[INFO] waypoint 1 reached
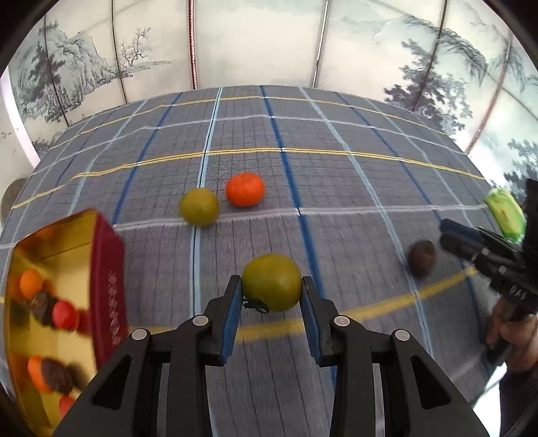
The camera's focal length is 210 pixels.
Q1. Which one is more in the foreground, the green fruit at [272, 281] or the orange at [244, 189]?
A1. the green fruit

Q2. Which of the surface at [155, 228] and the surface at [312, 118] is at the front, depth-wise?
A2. the surface at [155, 228]

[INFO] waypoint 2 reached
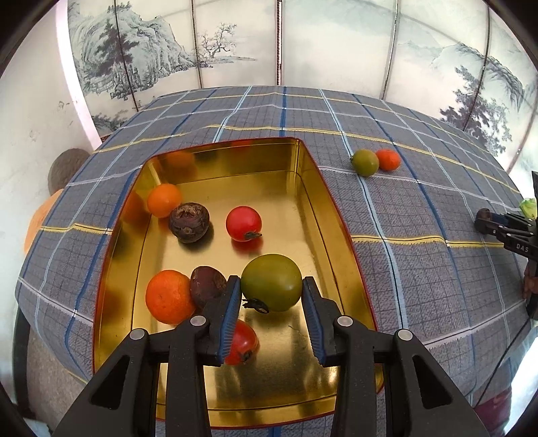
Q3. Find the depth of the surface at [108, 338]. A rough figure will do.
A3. 10 cm

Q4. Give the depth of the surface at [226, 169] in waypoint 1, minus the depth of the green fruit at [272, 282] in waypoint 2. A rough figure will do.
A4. 13 cm

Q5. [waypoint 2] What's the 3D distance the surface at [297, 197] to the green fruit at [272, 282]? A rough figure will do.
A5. 13 cm

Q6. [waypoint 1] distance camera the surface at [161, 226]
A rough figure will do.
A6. 19 cm

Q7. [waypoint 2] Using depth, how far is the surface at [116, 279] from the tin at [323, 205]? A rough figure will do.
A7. 18 cm

